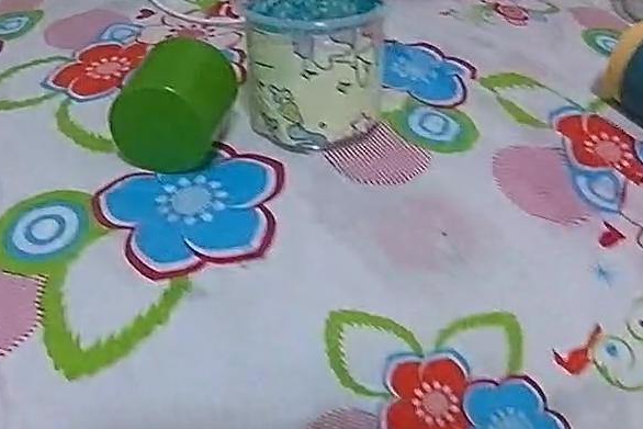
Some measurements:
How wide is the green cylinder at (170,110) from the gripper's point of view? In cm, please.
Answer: 4.8 cm
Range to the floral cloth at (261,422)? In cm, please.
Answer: 22.3 cm
